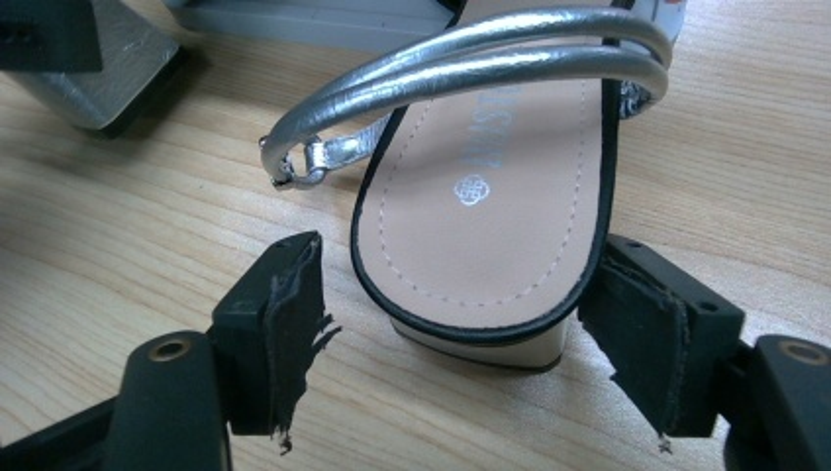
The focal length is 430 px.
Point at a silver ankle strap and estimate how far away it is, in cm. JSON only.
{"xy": [447, 63], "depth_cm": 7.7}
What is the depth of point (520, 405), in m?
0.118
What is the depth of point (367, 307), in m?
0.138
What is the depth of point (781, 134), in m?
0.137
